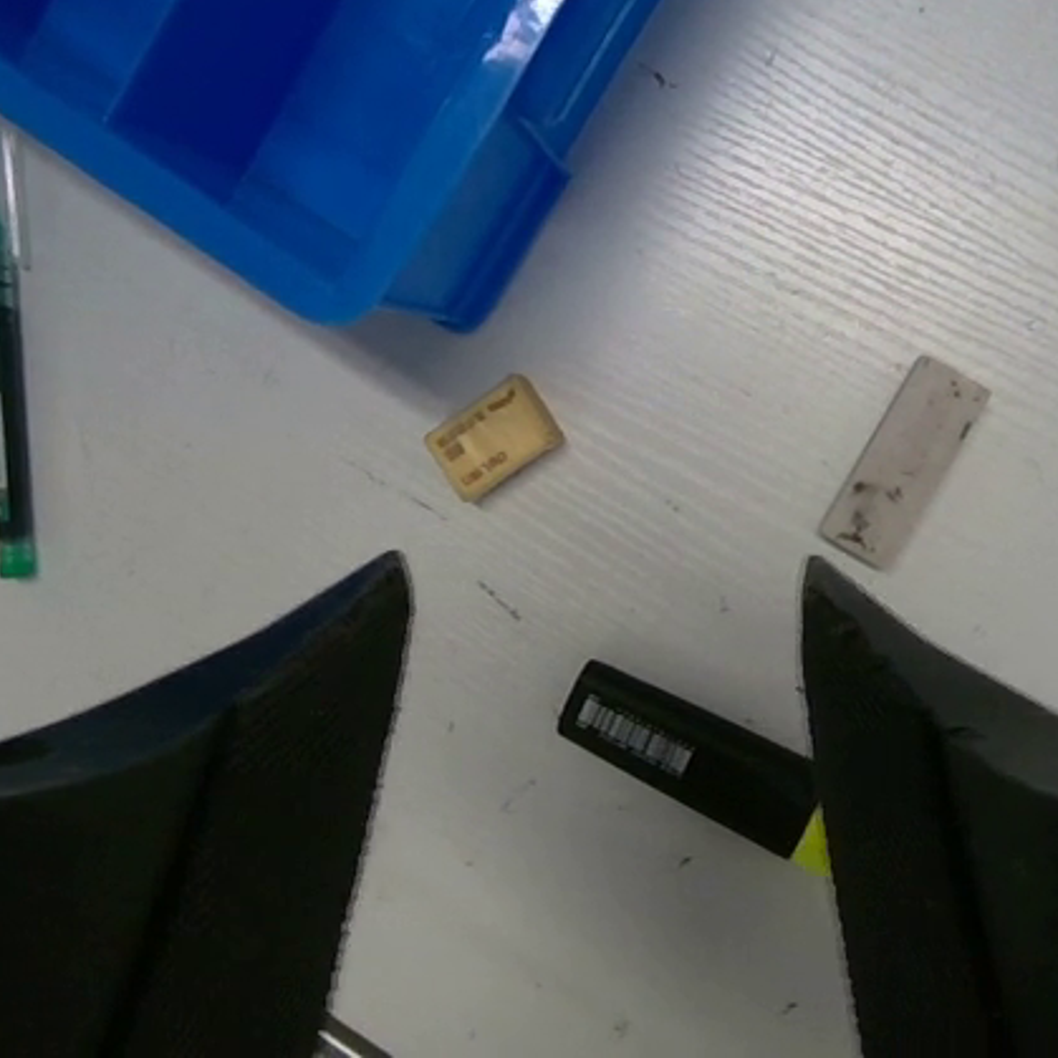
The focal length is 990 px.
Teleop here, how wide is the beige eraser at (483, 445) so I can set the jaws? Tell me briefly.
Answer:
Roughly 2.2 centimetres.
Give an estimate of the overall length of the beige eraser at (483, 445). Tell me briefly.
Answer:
Best guess, 3.4 centimetres.
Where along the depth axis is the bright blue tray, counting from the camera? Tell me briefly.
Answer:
I'd say 28.4 centimetres.
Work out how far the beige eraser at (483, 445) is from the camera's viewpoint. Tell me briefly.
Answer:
Looks like 27.4 centimetres.
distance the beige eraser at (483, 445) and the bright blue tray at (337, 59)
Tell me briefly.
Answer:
I get 12.1 centimetres.
